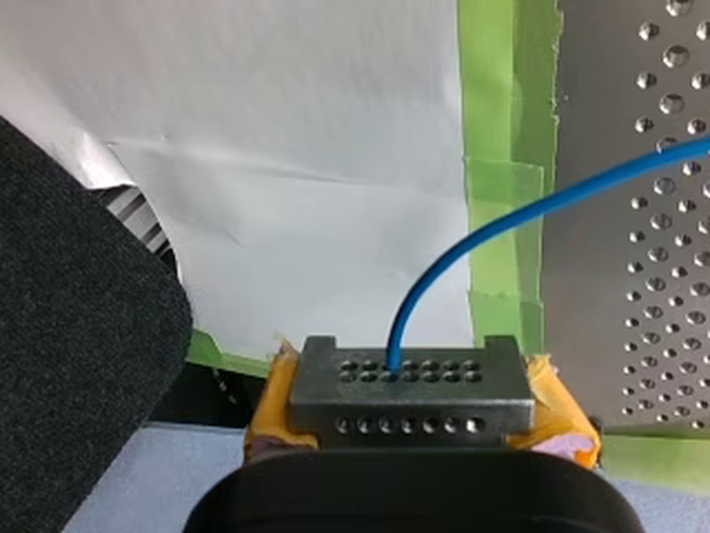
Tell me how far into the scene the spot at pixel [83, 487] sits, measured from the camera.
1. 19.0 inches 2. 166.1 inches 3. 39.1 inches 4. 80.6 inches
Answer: 1.
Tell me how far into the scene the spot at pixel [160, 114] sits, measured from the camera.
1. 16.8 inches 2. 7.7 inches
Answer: 1.
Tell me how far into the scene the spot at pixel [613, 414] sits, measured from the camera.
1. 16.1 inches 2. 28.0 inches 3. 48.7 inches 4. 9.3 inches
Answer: 1.
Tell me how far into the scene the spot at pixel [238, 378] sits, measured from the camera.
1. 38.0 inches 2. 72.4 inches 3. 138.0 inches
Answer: 1.
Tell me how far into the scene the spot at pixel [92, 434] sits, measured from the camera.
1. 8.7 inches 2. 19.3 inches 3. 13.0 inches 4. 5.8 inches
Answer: 2.
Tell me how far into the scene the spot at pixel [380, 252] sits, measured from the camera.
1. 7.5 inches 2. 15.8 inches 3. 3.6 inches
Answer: 2.
